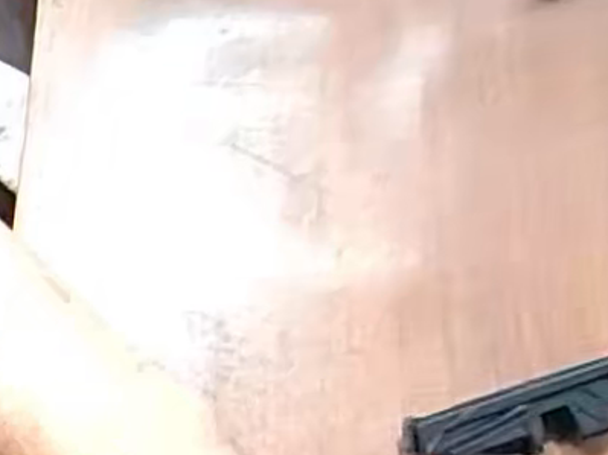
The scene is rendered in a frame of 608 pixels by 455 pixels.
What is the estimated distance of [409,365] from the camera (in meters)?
0.304

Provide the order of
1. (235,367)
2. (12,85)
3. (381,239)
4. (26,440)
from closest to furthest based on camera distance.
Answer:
(26,440) → (235,367) → (381,239) → (12,85)

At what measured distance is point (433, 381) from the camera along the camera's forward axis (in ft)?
0.993

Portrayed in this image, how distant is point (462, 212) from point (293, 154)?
5.5 centimetres

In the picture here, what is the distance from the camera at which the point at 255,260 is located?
0.311m

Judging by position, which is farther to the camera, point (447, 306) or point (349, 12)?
point (349, 12)

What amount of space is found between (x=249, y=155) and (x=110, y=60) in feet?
0.186

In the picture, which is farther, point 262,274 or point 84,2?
point 84,2

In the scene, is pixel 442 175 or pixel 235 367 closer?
pixel 235 367

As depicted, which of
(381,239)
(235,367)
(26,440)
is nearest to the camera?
(26,440)

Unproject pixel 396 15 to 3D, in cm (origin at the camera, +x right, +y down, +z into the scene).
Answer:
(3.0, -7.0, 35.3)

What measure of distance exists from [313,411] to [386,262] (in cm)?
5.3

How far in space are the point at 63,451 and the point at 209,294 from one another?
82mm

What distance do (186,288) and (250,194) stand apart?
0.128 ft

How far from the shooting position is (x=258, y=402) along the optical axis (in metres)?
0.290

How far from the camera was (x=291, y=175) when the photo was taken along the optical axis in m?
0.329

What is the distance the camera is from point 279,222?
0.320 m

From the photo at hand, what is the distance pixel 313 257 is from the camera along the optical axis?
0.316 meters

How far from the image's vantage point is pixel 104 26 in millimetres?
342

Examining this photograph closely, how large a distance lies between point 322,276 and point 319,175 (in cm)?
3.5

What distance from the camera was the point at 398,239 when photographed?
32.3cm

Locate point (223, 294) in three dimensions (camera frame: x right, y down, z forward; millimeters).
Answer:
(-24, 20, 303)

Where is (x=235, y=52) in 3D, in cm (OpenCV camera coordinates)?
(-2.3, -5.7, 34.1)
